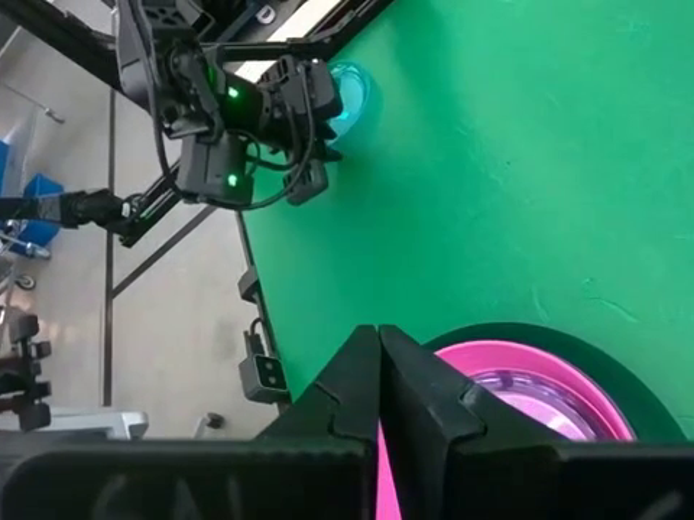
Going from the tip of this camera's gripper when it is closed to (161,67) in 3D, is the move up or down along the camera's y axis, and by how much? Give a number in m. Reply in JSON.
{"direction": "up", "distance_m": 0.180}

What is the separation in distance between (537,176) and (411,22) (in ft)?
1.024

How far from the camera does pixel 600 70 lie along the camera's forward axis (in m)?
0.446

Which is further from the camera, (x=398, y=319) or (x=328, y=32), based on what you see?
(x=328, y=32)

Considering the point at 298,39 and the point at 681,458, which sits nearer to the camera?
the point at 681,458

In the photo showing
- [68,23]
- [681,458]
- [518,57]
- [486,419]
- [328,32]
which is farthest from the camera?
[328,32]

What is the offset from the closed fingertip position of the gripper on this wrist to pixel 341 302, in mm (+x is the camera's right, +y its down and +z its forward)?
(-12, 28, 414)

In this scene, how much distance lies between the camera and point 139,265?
8.022 feet

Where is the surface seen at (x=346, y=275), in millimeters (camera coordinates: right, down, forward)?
(-1, 17, 533)

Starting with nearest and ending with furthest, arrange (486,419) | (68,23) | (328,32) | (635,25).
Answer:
(486,419) < (635,25) < (68,23) < (328,32)

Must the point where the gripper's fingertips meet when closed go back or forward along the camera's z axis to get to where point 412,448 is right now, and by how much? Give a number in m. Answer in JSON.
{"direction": "back", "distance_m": 0.034}

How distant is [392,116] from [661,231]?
1.065 ft

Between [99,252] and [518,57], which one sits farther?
[99,252]

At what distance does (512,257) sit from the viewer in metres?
0.430

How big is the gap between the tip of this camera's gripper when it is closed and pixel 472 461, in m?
0.056

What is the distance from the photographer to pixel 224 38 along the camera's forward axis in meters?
2.703

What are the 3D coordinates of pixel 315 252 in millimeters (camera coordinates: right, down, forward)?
(-39, -10, 575)

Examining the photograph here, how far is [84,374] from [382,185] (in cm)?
239.1

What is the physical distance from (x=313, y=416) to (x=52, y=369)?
10.206 feet

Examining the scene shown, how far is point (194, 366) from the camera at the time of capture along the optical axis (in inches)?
73.13

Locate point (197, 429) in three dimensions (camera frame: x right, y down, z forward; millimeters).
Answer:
(-545, 617, 1682)

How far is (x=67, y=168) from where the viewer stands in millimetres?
3740

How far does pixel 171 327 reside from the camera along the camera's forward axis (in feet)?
6.742

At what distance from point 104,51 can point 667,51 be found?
0.625 metres

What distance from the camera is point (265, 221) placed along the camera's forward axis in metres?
0.653

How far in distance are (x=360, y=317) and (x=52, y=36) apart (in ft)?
1.643

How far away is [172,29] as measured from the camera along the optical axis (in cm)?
39.8
